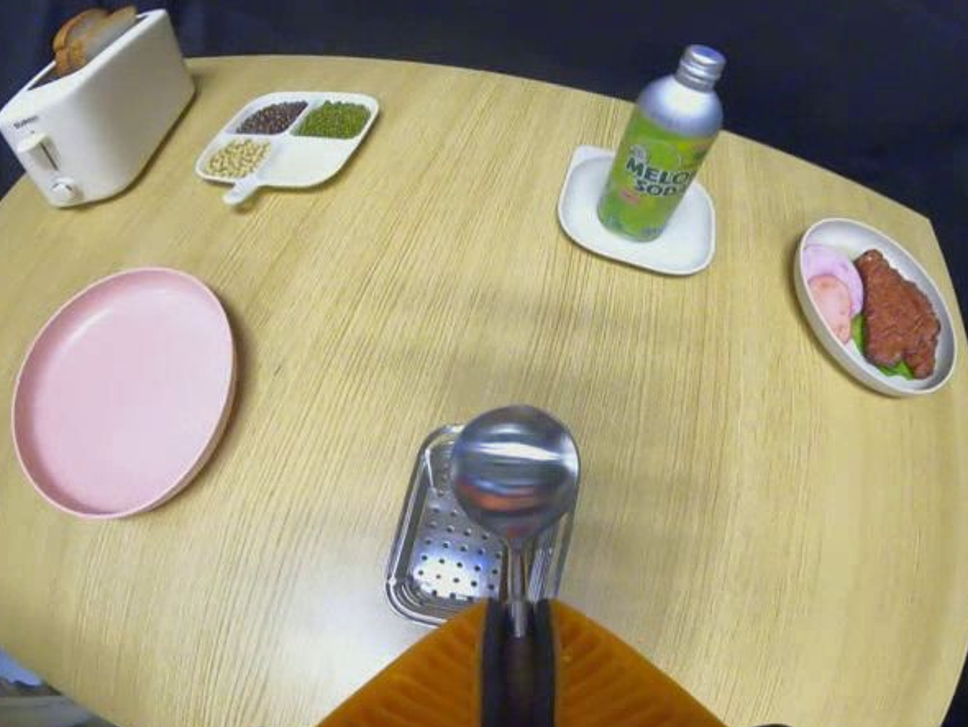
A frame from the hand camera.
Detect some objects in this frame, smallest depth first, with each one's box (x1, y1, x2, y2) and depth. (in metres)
1. green soda bottle: [597, 44, 725, 241], 0.298 m
2. pink plate: [13, 267, 235, 519], 0.322 m
3. brown fried meat: [855, 249, 940, 379], 0.393 m
4. white divided plate: [195, 90, 381, 190], 0.419 m
5. white divided plate: [558, 146, 715, 276], 0.430 m
6. white divided plate: [792, 218, 958, 396], 0.445 m

